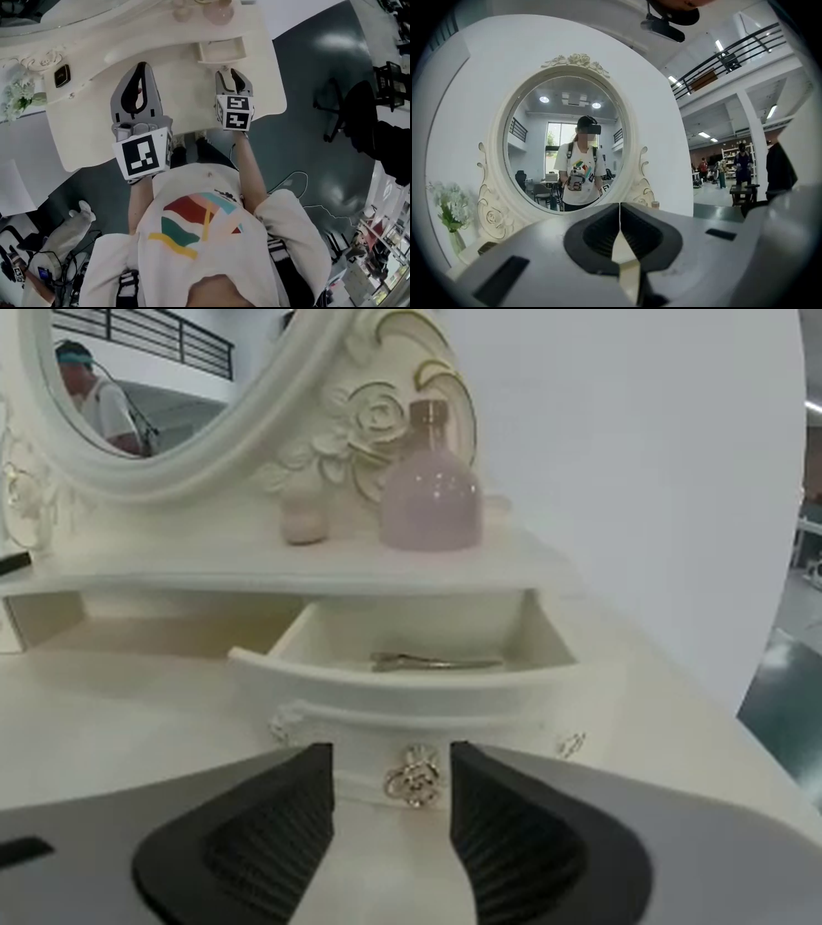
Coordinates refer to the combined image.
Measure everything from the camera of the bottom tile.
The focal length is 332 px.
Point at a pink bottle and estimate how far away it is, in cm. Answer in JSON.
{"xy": [433, 491], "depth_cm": 22.7}
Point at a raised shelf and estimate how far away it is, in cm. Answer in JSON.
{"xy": [336, 560], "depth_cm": 22.6}
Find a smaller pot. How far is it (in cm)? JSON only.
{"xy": [304, 513], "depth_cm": 27.4}
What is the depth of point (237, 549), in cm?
28.2
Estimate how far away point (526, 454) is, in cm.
29.3
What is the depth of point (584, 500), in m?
0.306
